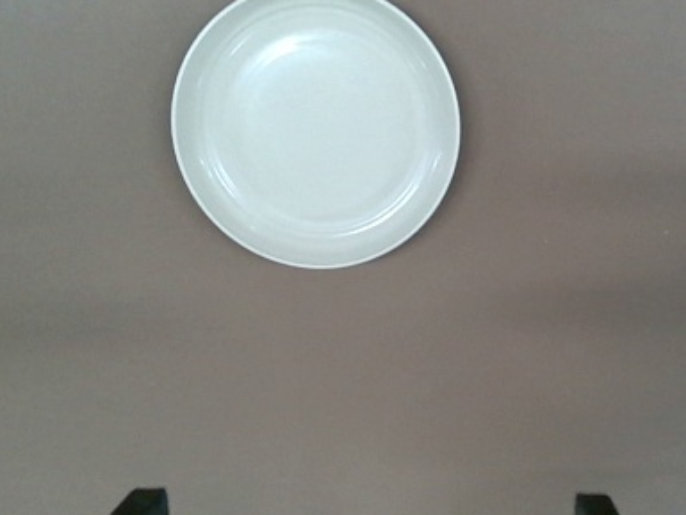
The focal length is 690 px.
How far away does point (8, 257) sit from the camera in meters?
0.56

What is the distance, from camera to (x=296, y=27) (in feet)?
1.56

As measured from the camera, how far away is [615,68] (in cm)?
47.3

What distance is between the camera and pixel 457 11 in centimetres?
47.1

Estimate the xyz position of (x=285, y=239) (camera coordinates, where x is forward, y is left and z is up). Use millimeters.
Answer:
(521, 41, 13)

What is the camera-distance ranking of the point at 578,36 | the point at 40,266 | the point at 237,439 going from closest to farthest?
the point at 578,36 → the point at 40,266 → the point at 237,439

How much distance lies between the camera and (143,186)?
1.746 feet

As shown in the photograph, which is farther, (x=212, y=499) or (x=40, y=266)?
(x=212, y=499)

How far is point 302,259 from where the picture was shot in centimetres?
52.0

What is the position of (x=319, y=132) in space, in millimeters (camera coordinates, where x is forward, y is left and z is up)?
(502, 16, 90)

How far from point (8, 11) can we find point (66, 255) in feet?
0.58

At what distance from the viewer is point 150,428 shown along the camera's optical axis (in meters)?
0.60

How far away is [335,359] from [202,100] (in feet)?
0.74

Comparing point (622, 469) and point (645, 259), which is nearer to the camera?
point (645, 259)

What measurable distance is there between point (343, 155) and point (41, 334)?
28.5 cm

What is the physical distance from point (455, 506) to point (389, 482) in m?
0.06

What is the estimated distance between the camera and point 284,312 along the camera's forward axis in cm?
55.6
